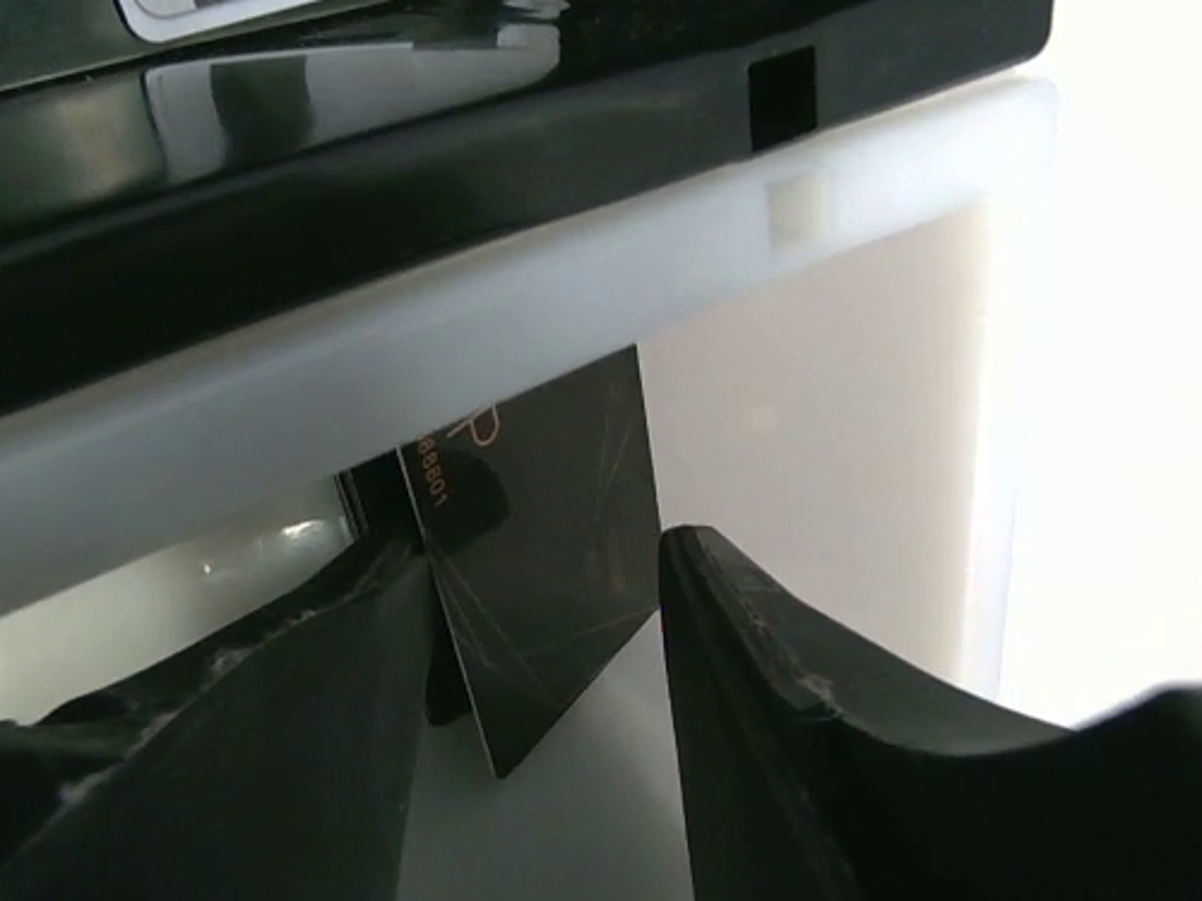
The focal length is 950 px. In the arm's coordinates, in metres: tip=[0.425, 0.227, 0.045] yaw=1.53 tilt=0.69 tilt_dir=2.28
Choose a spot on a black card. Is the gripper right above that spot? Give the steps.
Black card: pixel (546, 565)
Spot straight below the gripper: (528, 514)
Error right in the image ≈ 0.002 m
Error up in the image ≈ -0.010 m
Image right, in the arm's axes = (cos(yaw), sin(yaw)) = (cos(1.53), sin(1.53)) = (0.041, 0.999)
Image up, in the arm's axes = (-sin(yaw), cos(yaw)) = (-0.999, 0.041)
Move = error right * image right + error up * image up = 0.002 * (0.041, 0.999) + (-0.010) * (-0.999, 0.041) = (0.010, 0.002) m
Goal = tip + move = (0.425, 0.227) + (0.010, 0.002) = (0.435, 0.229) m
Length of the move = sqrt(0.010^2 + 0.002^2) = 0.010 m
Lined up (within 0.02 m)? 0.010 < 0.02, so yes
